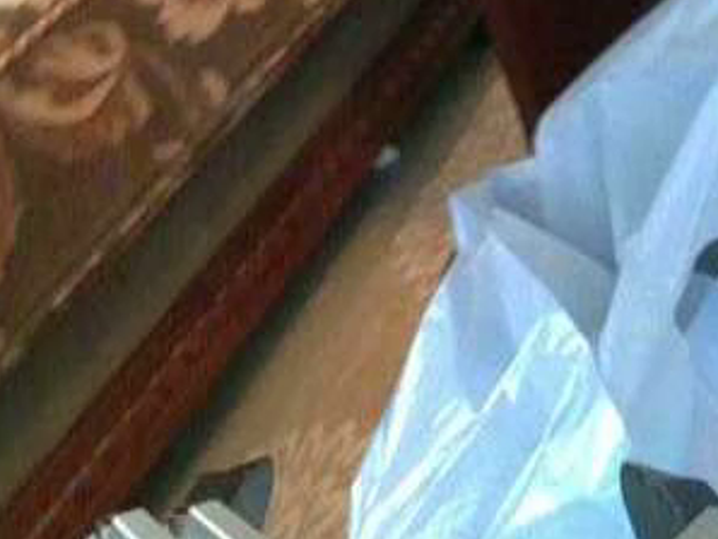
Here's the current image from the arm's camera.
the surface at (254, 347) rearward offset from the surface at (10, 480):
30.7 centimetres
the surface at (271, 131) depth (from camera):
103.5 centimetres
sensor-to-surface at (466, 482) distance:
27.3 centimetres
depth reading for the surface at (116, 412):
86.7 centimetres
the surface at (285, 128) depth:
105.3 centimetres
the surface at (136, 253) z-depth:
89.1 centimetres
